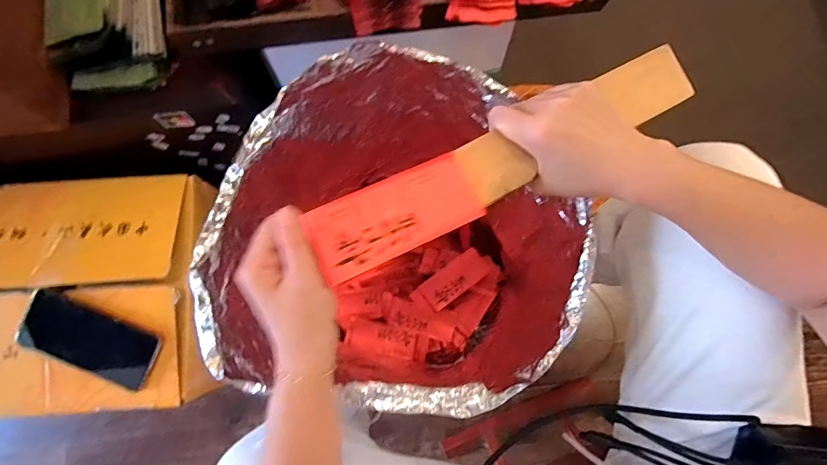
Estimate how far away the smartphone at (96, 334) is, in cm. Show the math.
Edges: (24, 313), (152, 364)
Physical span parallel to the image plane ≈ 16.6 cm
Span in the image = sqrt((152 - 24)^2 + (364 - 313)^2) = 138 px
Focal length ≈ 420 px
Distance from the camera = focal length * physical span / span in the image = 420 * 16.6 / 138 = 50.5 cm
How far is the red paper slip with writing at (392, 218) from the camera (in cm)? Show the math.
Edges: (314, 253), (470, 181)
Physical span parallel to the image plane ≈ 12.4 cm
Span in the image = sqrt((470 - 314)^2 + (253 - 181)^2) = 172 px
Distance from the camera = focal length * physical span / span in the image = 420 * 12.4 / 172 = 30.3 cm
